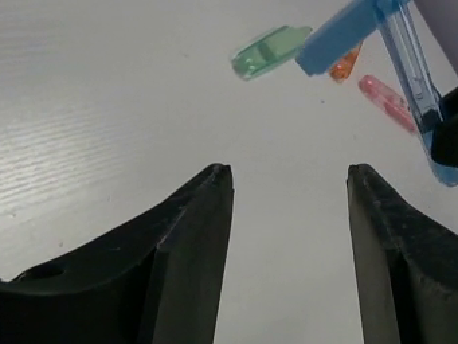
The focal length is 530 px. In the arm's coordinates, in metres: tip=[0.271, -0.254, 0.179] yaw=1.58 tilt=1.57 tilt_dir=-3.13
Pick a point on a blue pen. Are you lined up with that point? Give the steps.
Blue pen: pixel (380, 7)
Where the gripper would land if lowered straight down: (65, 322)
Error right in the image: about 0.018 m
Error up in the image: about 0.059 m
Image right, in the arm's axes = (cos(yaw), sin(yaw)) = (cos(1.58), sin(1.58)) = (-0.009, 1.000)
Image up, in the arm's axes = (-sin(yaw), cos(yaw)) = (-1.000, -0.009)
Move = error right * image right + error up * image up = 0.018 * (-0.009, 1.000) + 0.059 * (-1.000, -0.009) = (-0.059, 0.017) m
New position = tip + move = (0.271, -0.254) + (-0.059, 0.017) = (0.212, -0.237) m
Length of the move = sqrt((-0.059)^2 + 0.017^2) = 0.061 m
Lined up (within 0.02 m)? 0.061 >= 0.02, so no
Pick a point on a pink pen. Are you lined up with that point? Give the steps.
Pink pen: pixel (380, 94)
Where the gripper would land if lowered straight down: (65, 322)
Error right in the image: about 0.242 m
Error up in the image: about 0.273 m
Image right, in the arm's axes = (cos(yaw), sin(yaw)) = (cos(1.58), sin(1.58)) = (-0.009, 1.000)
Image up, in the arm's axes = (-sin(yaw), cos(yaw)) = (-1.000, -0.009)
Move = error right * image right + error up * image up = 0.242 * (-0.009, 1.000) + 0.273 * (-1.000, -0.009) = (-0.275, 0.240) m
New position = tip + move = (0.271, -0.254) + (-0.275, 0.240) = (-0.004, -0.014) m
Length of the move = sqrt((-0.275)^2 + 0.240^2) = 0.365 m
Lined up (within 0.02 m)? 0.365 >= 0.02, so no
